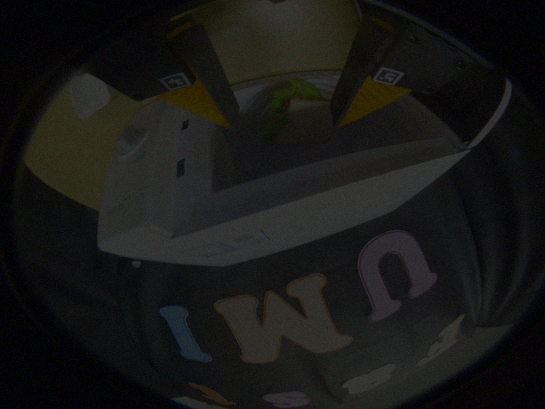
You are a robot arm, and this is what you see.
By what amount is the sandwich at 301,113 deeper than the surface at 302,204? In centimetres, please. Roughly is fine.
9 centimeters
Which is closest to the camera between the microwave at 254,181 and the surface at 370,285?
The microwave at 254,181
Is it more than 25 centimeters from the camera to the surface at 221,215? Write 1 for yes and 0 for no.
0
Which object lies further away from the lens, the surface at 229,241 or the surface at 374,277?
The surface at 374,277
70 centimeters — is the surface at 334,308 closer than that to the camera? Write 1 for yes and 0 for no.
1
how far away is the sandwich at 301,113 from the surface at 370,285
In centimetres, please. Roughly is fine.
55 centimeters
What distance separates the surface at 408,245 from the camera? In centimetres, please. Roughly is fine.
48 centimeters
